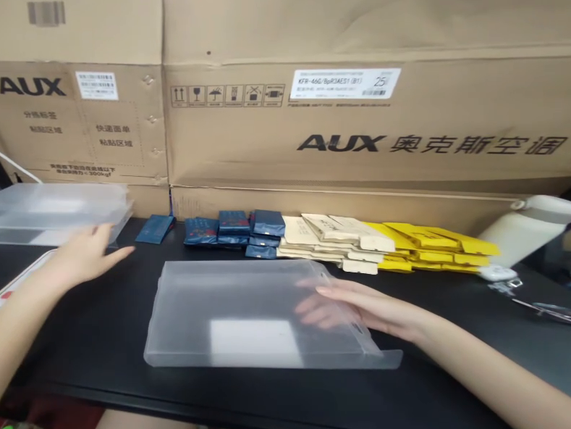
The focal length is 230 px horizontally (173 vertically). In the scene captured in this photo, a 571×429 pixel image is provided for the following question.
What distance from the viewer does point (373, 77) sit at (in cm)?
38.8

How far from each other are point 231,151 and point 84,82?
0.285 meters

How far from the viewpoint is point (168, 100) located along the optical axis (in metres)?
0.334

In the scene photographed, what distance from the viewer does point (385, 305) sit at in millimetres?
318

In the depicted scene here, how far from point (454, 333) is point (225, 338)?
238 millimetres

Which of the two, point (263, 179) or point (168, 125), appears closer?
point (168, 125)

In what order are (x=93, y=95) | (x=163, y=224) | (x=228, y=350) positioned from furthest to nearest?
1. (x=163, y=224)
2. (x=93, y=95)
3. (x=228, y=350)

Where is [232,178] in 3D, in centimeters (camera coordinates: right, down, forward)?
(-10.2, -9.4, 44.6)

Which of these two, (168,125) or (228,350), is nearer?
(228,350)

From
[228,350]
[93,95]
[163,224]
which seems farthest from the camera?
[163,224]

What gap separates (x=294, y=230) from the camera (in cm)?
48.3

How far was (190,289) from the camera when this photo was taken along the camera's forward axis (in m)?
0.268

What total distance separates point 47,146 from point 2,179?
0.575ft

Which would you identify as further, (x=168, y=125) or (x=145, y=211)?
(x=145, y=211)

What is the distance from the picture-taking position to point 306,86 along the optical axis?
36.9cm

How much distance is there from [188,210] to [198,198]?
0.049 meters

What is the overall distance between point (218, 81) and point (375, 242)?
0.430 m

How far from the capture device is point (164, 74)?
1.016ft

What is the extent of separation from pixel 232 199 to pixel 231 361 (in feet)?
1.143

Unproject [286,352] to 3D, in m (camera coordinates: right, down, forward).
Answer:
(-0.002, 0.213, 0.290)

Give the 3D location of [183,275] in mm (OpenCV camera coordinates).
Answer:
(-133, 110, 284)

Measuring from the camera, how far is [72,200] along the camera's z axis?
360 mm

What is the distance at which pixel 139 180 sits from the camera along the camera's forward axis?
41.0cm
